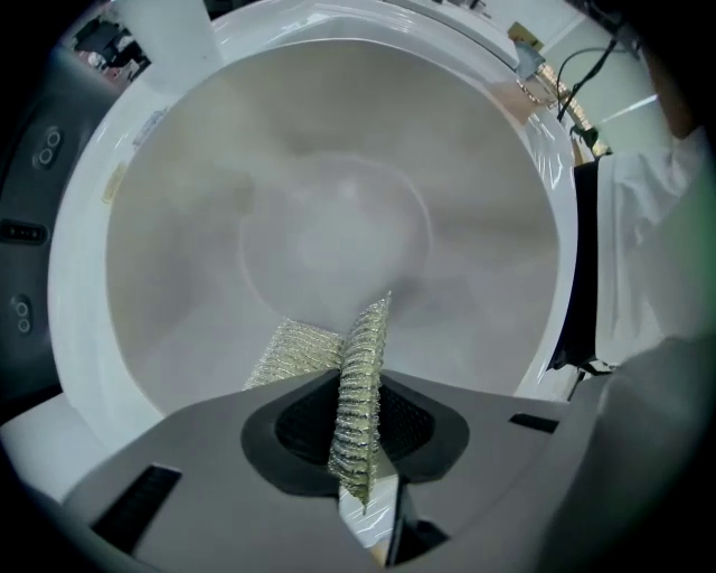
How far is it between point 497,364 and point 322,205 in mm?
264

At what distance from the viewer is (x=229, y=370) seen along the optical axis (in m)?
0.14

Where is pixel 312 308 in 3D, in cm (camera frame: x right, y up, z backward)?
(-4.0, -1.9, -15.3)

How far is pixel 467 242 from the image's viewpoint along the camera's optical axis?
15.4 centimetres

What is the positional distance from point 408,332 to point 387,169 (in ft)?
0.55

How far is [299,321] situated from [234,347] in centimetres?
7.4

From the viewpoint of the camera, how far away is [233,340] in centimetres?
14.2

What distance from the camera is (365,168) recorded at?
0.485ft

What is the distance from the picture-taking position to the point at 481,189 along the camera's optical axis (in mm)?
143

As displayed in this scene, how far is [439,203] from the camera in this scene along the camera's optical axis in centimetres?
15.1

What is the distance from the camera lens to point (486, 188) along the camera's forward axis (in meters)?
0.14

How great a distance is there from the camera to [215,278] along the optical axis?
139 millimetres

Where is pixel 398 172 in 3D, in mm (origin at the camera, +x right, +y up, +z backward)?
(44, 117, -148)

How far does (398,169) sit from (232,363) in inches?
10.17

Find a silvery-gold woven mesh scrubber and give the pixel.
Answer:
(361, 347)
